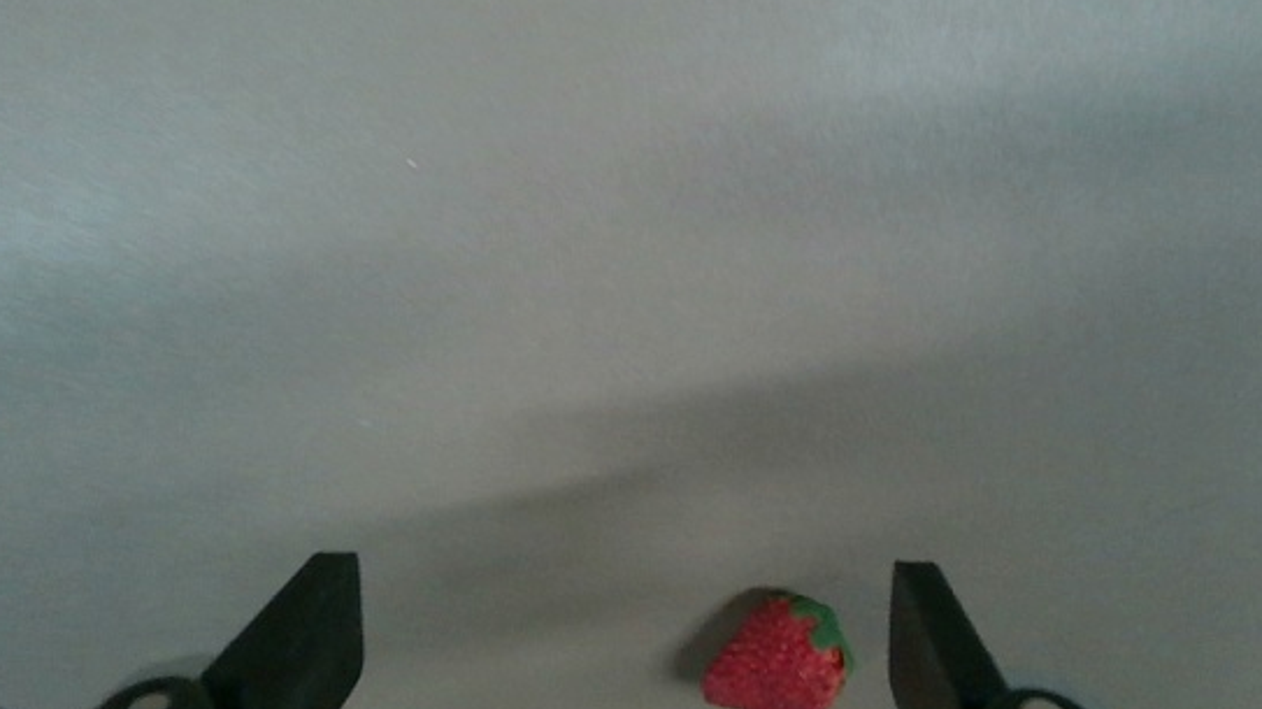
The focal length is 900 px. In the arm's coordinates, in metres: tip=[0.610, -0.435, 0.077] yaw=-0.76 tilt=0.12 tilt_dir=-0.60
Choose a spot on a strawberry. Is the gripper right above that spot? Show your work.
Strawberry: at (782, 668)
Spot straight below the gripper: (611, 481)
Gap right in the picture ≈ 0.042 m
Gap up in the picture ≈ -0.044 m
Picture right, in the arm's axes = (cos(yaw), sin(yaw)) = (cos(-0.76), sin(-0.76)) = (0.725, -0.689)
Picture up, in the arm's axes = (-sin(yaw), cos(yaw)) = (0.689, 0.725)
Move = gap right × picture right + gap up × picture up = 0.042 × (0.725, -0.689) + (-0.044) × (0.689, 0.725) = (0.000, -0.061) m
Goal = tip + move = (0.610, -0.435) + (0.000, -0.061) = (0.610, -0.496) m
Distance to move = √(0.000² + (-0.061)²) = 0.061 m
Lined up (within 0.02 m)? 0.061 ≥ 0.02, so no
